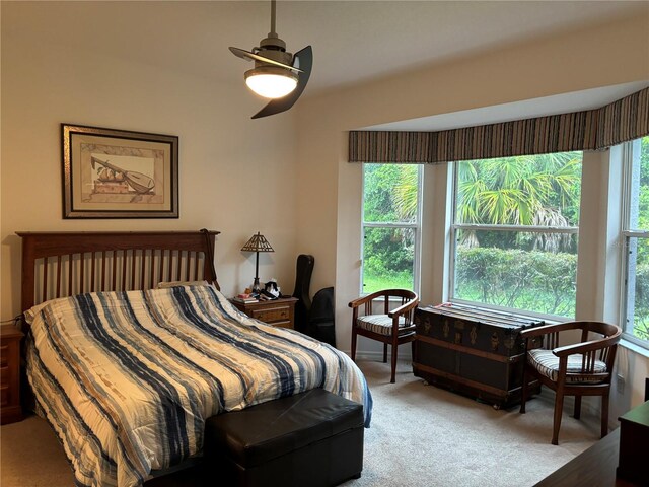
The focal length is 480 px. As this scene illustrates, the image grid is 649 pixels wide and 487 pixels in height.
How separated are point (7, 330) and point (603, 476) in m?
3.60

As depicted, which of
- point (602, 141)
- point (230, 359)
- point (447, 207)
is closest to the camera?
point (230, 359)

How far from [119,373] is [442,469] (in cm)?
194

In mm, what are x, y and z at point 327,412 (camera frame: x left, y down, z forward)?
(-14, 905, 2574)

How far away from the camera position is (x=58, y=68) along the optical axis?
3.69 meters

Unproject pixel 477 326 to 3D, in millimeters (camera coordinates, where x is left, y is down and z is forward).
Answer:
(-1222, 662, 3846)

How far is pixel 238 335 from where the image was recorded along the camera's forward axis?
11.2ft

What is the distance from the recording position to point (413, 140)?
4.71 metres

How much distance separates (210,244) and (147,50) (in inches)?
66.5

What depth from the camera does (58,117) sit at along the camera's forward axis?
3.72m

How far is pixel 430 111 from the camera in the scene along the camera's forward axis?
404 cm

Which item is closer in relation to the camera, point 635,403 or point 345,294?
point 635,403

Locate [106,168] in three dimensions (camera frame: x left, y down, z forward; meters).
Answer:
(1.79, -0.61, 3.95)

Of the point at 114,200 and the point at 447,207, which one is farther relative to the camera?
the point at 447,207

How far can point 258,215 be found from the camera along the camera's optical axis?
4.91m

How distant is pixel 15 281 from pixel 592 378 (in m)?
4.12

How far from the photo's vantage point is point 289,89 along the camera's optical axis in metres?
2.51

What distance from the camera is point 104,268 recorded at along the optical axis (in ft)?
12.9

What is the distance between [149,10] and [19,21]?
101cm

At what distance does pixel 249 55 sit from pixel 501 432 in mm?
2906

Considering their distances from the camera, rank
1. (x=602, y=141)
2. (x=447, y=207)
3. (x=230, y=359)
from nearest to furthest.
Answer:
(x=230, y=359), (x=602, y=141), (x=447, y=207)

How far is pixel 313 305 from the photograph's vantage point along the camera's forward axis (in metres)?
4.75

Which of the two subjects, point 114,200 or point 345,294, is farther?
point 345,294
